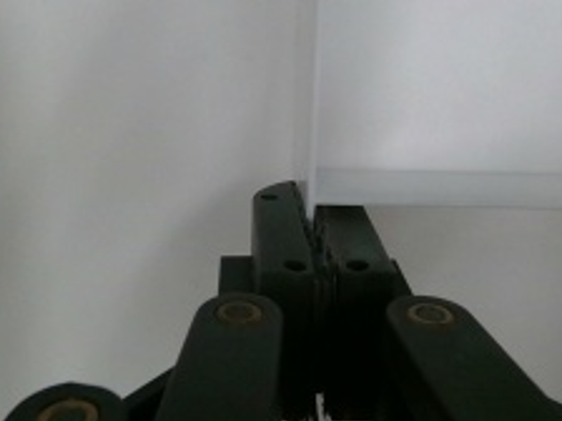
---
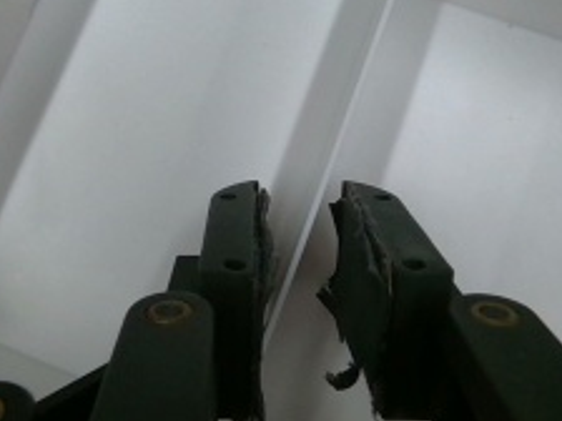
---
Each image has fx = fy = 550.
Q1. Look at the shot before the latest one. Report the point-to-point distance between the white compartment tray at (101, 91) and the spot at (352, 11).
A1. about 8.3 centimeters

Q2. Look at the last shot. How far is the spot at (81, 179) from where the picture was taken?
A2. about 18.0 centimeters

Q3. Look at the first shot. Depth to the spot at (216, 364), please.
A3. about 6.4 centimeters

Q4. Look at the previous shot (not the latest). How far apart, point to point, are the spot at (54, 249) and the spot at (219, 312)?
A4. about 12.5 centimeters

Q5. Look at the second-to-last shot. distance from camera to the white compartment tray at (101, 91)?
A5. about 17.3 centimeters

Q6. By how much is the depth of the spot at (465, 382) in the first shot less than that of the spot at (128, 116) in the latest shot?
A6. 11.9 centimeters

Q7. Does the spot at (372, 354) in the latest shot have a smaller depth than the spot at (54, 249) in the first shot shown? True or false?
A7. true

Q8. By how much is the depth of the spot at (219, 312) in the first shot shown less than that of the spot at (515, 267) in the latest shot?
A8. 10.7 centimeters

